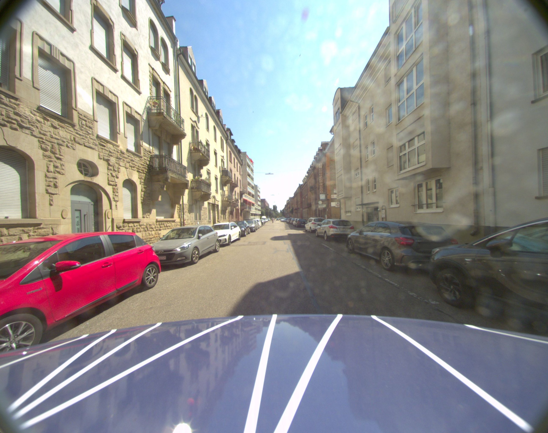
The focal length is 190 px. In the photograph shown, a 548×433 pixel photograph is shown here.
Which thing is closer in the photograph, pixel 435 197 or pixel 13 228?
pixel 13 228

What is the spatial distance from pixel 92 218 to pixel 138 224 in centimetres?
228

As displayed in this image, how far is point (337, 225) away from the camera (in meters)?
12.1

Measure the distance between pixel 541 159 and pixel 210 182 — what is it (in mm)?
20334

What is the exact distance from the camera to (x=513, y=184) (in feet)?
19.9

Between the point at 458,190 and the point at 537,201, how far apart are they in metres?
2.48

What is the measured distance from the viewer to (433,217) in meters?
9.30

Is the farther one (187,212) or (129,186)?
(187,212)

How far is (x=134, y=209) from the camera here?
10.3 metres

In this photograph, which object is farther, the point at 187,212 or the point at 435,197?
the point at 187,212

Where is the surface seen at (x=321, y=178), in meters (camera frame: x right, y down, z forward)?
(7.45, -6.53, 31.12)

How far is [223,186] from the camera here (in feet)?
95.5

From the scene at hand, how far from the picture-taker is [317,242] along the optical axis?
1280 cm

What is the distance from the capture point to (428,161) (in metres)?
8.44

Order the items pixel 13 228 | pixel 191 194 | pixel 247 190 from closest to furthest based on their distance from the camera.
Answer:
pixel 13 228 → pixel 191 194 → pixel 247 190

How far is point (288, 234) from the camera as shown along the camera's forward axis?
19.3 m

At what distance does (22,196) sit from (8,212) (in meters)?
0.60

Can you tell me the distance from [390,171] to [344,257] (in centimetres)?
824

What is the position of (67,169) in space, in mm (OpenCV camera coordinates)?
(-7372, -1741, 6835)

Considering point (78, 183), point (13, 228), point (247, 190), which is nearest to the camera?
point (13, 228)

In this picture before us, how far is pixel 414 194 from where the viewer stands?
10.6m

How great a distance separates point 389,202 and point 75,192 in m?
16.5

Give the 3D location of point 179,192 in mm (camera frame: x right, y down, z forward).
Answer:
(-7049, -1914, 14152)
